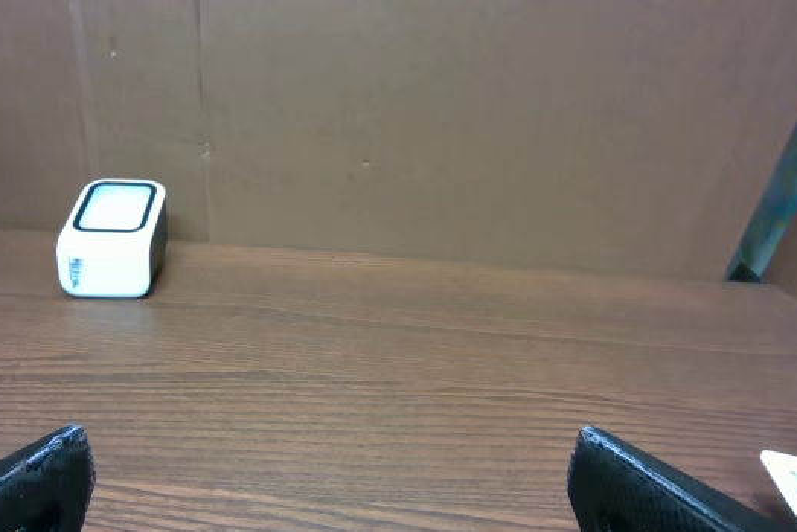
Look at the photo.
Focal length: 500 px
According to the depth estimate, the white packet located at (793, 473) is 297 mm from the camera.
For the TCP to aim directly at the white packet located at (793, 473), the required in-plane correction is 280 mm to the right and 163 mm down.
